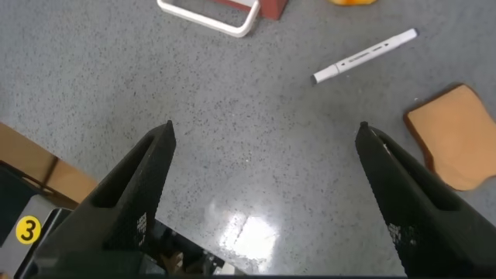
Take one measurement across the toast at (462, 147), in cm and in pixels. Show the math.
Real size ≈ 11.7 cm
Edge pixels: (434, 96), (482, 182)
Size in the image = sqrt((482 - 434)^2 + (182 - 96)^2) = 98 px
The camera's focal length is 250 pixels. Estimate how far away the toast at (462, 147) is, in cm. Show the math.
Distance from the camera = focal length * real size / size in the image = 250 * 11.7 / 98 = 29.8 cm
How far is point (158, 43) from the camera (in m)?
0.410
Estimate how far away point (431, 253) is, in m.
0.069
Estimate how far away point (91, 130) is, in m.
0.420
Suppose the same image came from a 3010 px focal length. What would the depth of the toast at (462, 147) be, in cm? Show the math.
Distance from the camera = focal length * real size / size in the image = 3010 * 11.7 / 98 = 359.4 cm
